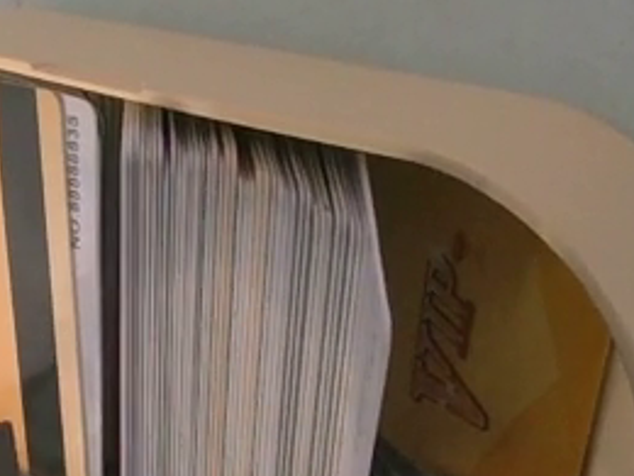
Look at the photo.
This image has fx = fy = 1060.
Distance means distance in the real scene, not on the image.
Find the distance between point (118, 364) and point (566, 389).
82 mm

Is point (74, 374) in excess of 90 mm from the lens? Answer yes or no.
yes

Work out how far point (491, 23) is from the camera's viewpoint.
168 mm

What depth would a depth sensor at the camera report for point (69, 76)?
165 mm

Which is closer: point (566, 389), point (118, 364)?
point (566, 389)

